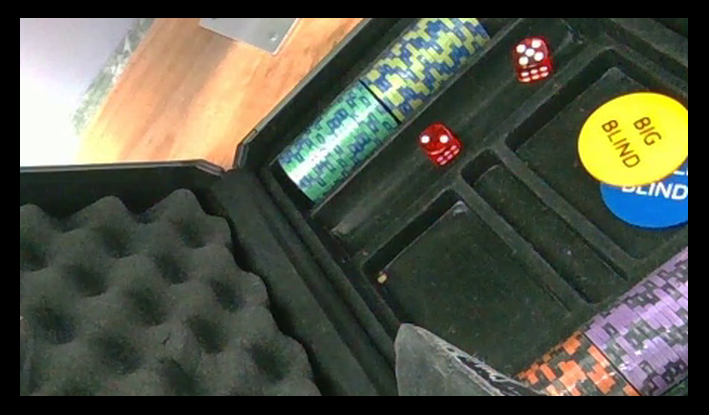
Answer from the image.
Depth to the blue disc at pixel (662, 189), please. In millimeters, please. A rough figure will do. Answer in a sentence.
The depth is 329 mm.
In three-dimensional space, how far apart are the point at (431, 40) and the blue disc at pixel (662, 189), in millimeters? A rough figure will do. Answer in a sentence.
They're about 141 mm apart.
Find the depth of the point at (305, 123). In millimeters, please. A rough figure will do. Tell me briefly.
Around 413 mm.
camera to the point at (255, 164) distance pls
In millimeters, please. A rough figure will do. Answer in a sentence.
The camera is 411 mm from the point at (255, 164).
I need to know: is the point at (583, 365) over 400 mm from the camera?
no
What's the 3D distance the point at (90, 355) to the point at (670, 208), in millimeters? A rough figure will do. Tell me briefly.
Somewhere around 277 mm.
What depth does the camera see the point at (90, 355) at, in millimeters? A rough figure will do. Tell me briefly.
Maybe 277 mm.
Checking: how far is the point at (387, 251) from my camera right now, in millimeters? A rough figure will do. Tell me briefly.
376 mm or so.
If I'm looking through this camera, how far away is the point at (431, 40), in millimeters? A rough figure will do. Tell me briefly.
Estimated at 382 mm.
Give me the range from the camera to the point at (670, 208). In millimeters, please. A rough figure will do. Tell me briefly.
Looks like 325 mm.
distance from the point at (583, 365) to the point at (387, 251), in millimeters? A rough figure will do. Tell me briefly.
Straight line: 128 mm.
